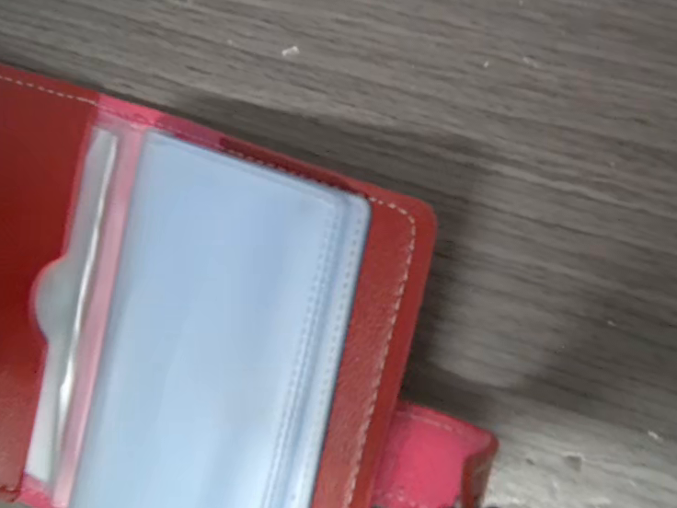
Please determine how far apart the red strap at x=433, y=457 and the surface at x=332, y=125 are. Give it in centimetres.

About 7.2 cm.

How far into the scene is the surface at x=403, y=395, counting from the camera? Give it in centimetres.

About 14.6 cm.

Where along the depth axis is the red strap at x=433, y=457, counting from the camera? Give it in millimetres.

About 133 mm.

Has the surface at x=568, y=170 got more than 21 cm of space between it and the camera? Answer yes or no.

No.

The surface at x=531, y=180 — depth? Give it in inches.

About 5.0 in.

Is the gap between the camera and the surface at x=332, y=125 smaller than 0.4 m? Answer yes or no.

Yes.

